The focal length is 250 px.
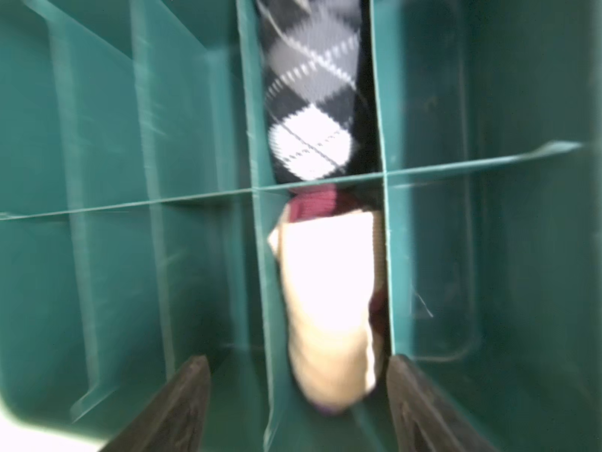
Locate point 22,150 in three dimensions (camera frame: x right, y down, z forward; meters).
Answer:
(-0.190, -0.048, 0.170)

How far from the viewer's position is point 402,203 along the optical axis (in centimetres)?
16.6

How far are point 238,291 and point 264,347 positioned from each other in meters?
0.04

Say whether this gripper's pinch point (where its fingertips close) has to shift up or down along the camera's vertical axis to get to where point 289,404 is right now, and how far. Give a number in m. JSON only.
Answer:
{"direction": "down", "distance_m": 0.038}

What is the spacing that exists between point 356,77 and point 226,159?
11.9cm

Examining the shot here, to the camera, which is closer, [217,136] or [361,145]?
[361,145]

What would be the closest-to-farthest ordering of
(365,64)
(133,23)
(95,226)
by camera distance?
(365,64), (133,23), (95,226)

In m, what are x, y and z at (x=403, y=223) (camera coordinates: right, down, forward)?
(0.067, -0.002, 0.167)

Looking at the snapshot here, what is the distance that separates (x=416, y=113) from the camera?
0.530ft

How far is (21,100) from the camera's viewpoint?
0.17 meters

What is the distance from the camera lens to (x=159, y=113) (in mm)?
142

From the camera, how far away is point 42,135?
18.0 centimetres

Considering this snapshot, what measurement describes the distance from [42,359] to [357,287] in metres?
0.22

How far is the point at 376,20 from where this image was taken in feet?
0.54

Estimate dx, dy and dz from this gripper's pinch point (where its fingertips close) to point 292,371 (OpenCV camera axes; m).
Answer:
(-0.004, 0.022, 0.041)

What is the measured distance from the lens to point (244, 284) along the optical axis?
0.20 m

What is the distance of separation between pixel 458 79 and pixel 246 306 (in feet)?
0.67

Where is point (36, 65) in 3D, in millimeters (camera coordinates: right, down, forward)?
(-184, -104, 174)

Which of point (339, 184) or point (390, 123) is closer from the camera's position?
point (339, 184)

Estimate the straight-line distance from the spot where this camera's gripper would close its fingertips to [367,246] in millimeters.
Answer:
55

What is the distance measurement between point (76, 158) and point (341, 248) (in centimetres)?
16.7

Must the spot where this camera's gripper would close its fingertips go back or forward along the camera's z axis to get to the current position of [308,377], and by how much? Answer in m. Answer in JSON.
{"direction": "forward", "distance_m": 0.026}

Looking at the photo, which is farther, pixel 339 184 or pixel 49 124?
pixel 49 124

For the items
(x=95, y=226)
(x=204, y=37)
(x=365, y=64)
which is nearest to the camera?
(x=365, y=64)

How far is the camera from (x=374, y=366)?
0.12 metres

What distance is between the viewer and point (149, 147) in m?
0.14

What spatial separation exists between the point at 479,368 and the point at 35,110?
1.102ft
